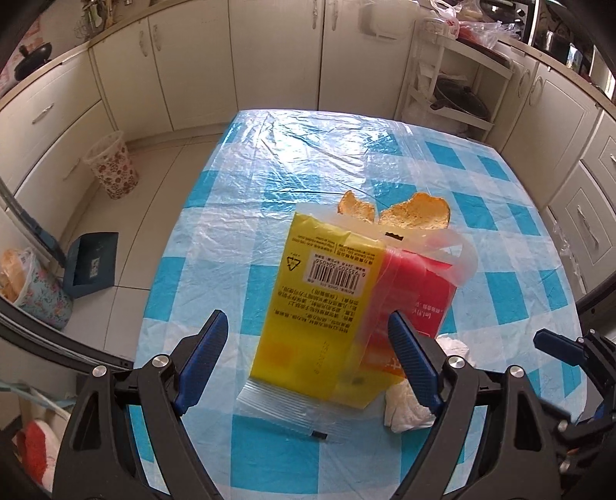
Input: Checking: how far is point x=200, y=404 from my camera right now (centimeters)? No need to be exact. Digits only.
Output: 12
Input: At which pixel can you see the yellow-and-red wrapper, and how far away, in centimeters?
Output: x=327, y=300, 12 centimeters
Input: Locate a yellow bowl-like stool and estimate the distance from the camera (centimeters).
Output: Not visible
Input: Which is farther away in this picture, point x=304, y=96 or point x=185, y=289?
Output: point x=304, y=96
